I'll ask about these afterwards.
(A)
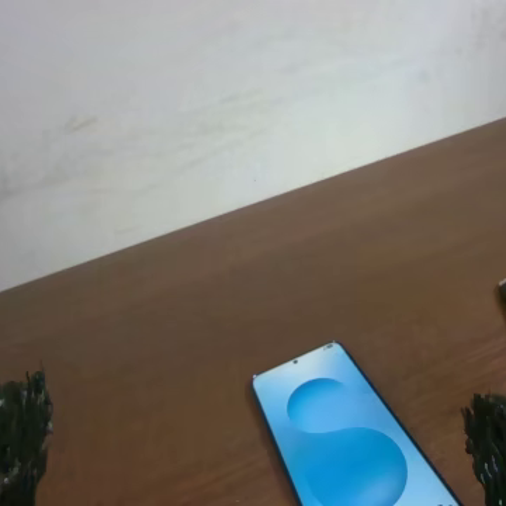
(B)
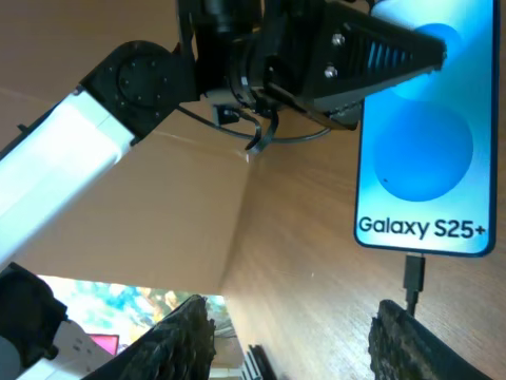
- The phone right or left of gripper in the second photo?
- right
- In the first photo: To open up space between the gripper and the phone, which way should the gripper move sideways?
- left
